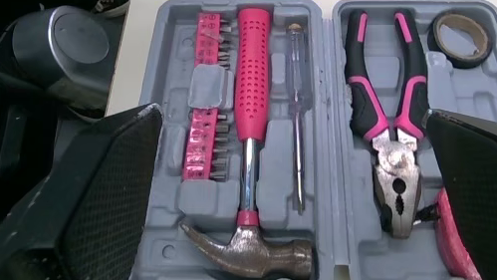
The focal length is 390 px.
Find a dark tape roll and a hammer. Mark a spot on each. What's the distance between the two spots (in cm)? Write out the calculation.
Dark tape roll: at (452, 18), depth: about 27.4 cm
Hammer: at (249, 257), depth: about 20.0 cm
Gap in the image plane: about 19.7 cm
Depth gap = 27.4 - 20.0 = 7.4 cm
Total distance = sqrt(gap in the image plane^2 + depth gap^2) = sqrt(19.7^2 + 7.4^2) = 21.0 cm
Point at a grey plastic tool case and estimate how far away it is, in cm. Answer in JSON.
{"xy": [397, 273], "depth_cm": 20.7}
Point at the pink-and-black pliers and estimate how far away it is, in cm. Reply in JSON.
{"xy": [397, 172], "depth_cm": 21.9}
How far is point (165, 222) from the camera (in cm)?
22.0
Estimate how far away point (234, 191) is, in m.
0.219
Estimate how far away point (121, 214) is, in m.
0.072
